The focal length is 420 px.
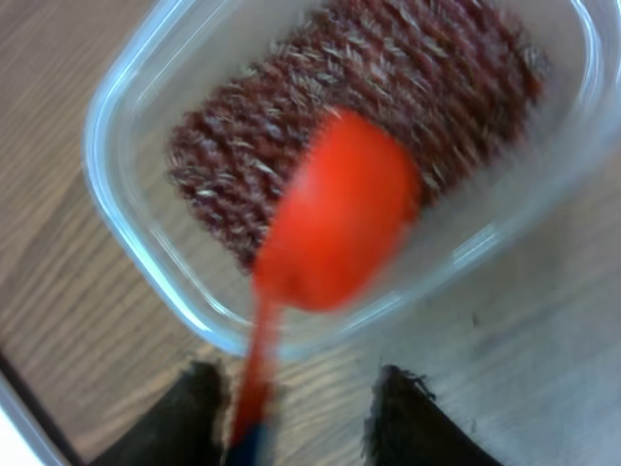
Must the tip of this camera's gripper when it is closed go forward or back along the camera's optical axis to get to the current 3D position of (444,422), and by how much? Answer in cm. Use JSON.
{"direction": "back", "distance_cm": 2.9}

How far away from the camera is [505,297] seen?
0.191 metres

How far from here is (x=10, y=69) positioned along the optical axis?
23.4 cm

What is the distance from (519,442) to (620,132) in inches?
5.74

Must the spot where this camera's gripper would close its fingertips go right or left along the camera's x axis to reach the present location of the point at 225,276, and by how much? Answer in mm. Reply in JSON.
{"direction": "left", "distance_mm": 43}

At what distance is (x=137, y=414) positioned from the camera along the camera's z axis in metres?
0.250

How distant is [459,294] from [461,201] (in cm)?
4.3

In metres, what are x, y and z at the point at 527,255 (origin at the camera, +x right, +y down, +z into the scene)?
(0.096, 0.010, 0.186)

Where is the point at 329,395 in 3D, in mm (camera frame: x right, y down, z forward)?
(10, 85, 219)

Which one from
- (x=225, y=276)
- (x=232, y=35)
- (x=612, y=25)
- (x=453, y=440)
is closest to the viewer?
(x=453, y=440)

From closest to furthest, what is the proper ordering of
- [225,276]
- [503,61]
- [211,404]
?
[211,404]
[503,61]
[225,276]

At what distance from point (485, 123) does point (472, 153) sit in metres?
0.011

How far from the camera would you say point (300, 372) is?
0.220 metres

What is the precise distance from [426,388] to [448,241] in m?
0.074

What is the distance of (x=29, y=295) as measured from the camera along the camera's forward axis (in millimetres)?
255

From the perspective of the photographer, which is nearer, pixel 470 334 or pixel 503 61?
pixel 503 61

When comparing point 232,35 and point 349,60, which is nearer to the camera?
point 349,60

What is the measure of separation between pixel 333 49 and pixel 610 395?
7.52 inches

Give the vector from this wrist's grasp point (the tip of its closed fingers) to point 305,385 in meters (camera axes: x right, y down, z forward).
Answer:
(-0.001, 0.045, 0.126)

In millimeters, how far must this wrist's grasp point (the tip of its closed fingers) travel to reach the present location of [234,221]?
87

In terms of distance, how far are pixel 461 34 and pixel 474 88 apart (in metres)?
0.020

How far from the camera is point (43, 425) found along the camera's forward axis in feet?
0.881

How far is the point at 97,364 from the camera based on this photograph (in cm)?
25.1

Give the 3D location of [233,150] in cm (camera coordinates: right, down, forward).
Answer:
(-3.1, -3.3, 16.7)

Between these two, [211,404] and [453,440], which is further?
[211,404]

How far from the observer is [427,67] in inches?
5.93

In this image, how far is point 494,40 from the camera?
14.4cm
